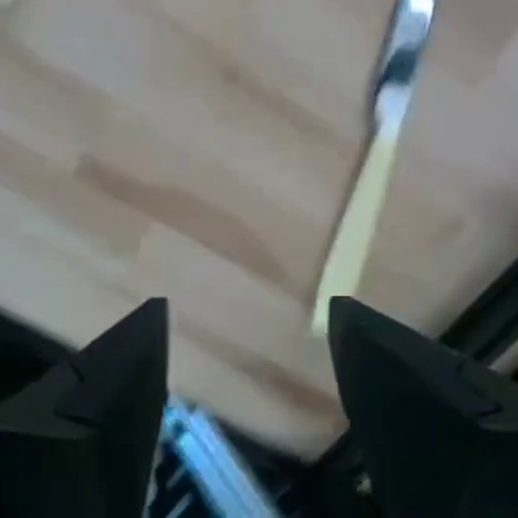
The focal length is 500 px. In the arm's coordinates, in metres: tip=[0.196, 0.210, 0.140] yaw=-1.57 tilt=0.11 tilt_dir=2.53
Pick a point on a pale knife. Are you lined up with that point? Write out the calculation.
Pale knife: pixel (376, 164)
Going straight down, the gripper lands at: (253, 143)
Error right in the picture ~ 0.059 m
Error up in the picture ~ -0.008 m
Picture right, in the arm's axes = (cos(yaw), sin(yaw)) = (cos(-1.57), sin(-1.57)) = (0.001, -1.000)
Picture up, in the arm's axes = (-sin(yaw), cos(yaw)) = (1.000, 0.001)
Move = error right * picture right + error up * picture up = 0.059 * (0.001, -1.000) + (-0.008) * (1.000, 0.001) = (-0.008, -0.059) m
New position = tip + move = (0.196, 0.210) + (-0.008, -0.059) = (0.188, 0.151) m
Distance to move = sqrt((-0.008)**2 + (-0.059)**2) = 0.060 m
Lined up (within 0.02 m)? 0.060 >= 0.02, so no
